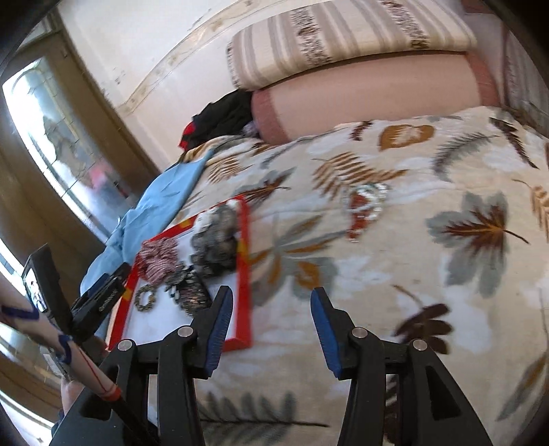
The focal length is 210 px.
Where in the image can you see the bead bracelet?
[365,206]

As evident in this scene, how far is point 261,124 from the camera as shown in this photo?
1.988 ft

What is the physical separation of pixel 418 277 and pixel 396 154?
235mm

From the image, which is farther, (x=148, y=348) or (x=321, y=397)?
(x=321, y=397)

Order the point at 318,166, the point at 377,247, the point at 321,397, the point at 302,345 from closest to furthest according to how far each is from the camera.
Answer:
the point at 321,397, the point at 302,345, the point at 377,247, the point at 318,166

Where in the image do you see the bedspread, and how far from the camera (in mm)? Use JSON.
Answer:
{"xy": [395, 274], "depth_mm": 183}

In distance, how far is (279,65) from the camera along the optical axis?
0.413 meters

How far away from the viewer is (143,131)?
1.048m

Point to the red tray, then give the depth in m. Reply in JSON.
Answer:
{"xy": [244, 274], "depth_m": 0.248}

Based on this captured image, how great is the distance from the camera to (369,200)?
254mm

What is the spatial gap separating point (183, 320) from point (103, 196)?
108.9 cm

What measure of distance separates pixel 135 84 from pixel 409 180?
4.573 feet

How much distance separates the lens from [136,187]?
1070mm

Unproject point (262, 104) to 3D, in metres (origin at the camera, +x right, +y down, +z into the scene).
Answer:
(-0.027, -0.411, 0.561)

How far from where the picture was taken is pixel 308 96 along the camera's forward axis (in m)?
0.480

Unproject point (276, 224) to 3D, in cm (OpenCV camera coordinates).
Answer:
(0.8, -1.8, 31.1)

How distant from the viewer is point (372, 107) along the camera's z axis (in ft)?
1.406

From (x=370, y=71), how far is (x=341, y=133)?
207 millimetres

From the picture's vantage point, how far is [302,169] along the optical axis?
0.392 m
